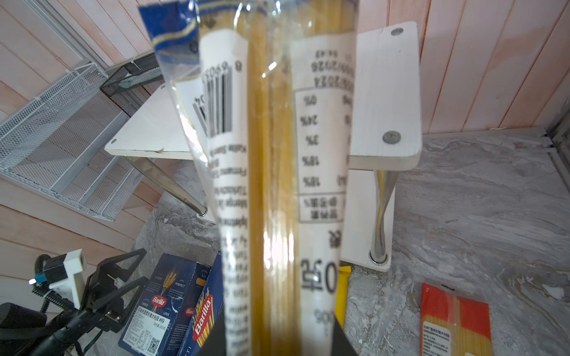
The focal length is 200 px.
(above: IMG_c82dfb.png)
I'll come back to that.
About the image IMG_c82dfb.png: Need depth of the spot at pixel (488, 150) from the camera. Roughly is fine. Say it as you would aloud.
forty-six centimetres

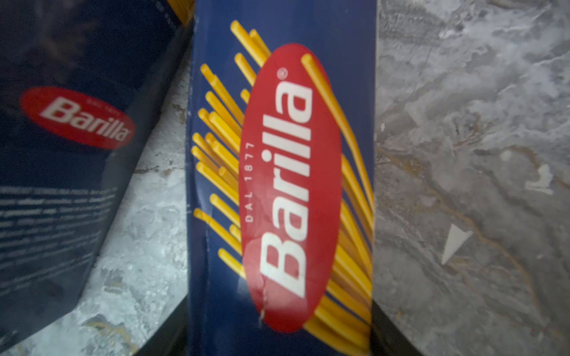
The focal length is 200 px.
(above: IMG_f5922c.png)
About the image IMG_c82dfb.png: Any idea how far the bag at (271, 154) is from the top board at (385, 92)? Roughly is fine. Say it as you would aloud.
eighteen centimetres

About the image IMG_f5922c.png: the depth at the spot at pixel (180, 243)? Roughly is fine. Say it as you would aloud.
eleven centimetres

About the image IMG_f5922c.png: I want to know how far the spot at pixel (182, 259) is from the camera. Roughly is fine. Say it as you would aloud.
eleven centimetres

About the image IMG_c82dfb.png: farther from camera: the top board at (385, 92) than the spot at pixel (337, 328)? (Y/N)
Y

